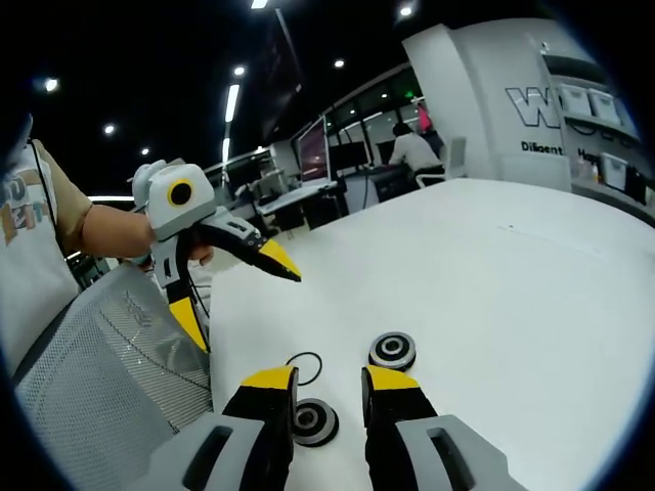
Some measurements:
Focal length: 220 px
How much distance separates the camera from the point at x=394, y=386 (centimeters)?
Approximately 7.6 centimeters.
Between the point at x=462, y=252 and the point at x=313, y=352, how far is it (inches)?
It comes to 11.1 inches.
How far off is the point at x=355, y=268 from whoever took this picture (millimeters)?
I'd say 367 millimeters.
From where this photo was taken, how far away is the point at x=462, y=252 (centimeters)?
Maybe 31.7 centimeters.
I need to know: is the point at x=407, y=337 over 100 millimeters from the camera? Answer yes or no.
Yes
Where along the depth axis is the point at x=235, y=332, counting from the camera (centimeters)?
Approximately 28.3 centimeters.
